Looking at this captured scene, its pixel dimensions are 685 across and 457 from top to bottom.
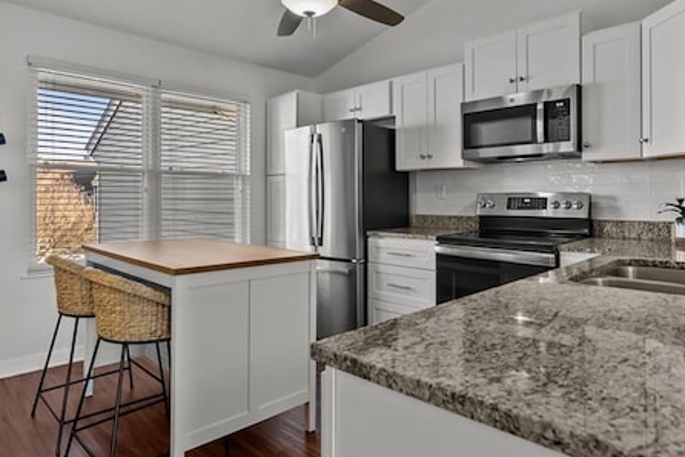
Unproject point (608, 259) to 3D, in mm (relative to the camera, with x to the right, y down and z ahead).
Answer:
(1082, 122, 2004)

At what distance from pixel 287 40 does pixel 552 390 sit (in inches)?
160

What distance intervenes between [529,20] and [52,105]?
354 cm

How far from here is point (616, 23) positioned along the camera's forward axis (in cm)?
310

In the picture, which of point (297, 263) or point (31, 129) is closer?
point (297, 263)

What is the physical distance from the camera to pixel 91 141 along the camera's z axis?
11.5ft

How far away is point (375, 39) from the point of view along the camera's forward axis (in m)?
4.46

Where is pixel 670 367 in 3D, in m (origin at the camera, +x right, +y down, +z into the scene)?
(0.48, 0.20, 0.73)

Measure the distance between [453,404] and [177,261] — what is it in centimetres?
176

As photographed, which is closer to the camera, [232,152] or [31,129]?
[31,129]

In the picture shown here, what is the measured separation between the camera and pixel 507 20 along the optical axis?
3627mm

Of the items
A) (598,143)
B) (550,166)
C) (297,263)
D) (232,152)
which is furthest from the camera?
(232,152)

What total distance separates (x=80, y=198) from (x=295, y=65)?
2.34 meters

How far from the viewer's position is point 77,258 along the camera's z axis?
137 inches

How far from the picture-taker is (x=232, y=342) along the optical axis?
2.21 metres

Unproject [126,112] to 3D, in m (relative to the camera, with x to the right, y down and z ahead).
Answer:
(-1.71, -0.92, 3.68)

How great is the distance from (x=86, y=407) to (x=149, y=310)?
118 centimetres

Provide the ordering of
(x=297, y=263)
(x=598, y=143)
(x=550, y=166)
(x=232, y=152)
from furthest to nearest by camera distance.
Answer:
(x=232, y=152)
(x=550, y=166)
(x=598, y=143)
(x=297, y=263)

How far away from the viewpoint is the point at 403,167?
155 inches

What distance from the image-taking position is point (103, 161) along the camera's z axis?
11.7 feet

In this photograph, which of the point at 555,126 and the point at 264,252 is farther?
the point at 555,126

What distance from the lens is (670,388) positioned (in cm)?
65

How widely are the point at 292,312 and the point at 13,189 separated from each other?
7.24ft
